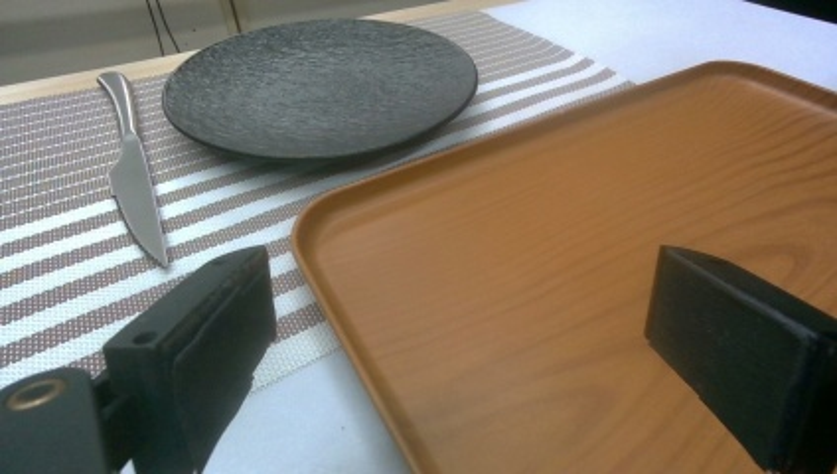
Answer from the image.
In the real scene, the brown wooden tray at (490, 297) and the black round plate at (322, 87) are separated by 20 centimeters, point to point.
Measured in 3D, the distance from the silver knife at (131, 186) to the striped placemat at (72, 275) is 7 centimeters.
